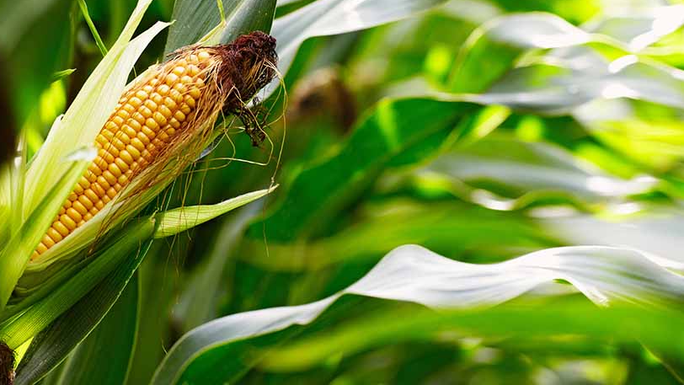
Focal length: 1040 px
Question: What gripper opening do I need for the corn cob?
A) 4.7 centimeters
B) 2.3 centimeters
Answer: A

Question: How long is the corn cob?
A) 9.6 centimeters
B) 4.6 centimeters
C) 19.9 centimeters
D) 2.2 centimeters
Answer: C

Question: Can you tell how far the corn cob is from the camera?
A) 99.5 centimeters
B) 239.9 centimeters
C) 154.5 centimeters
D) 64.1 centimeters
Answer: D

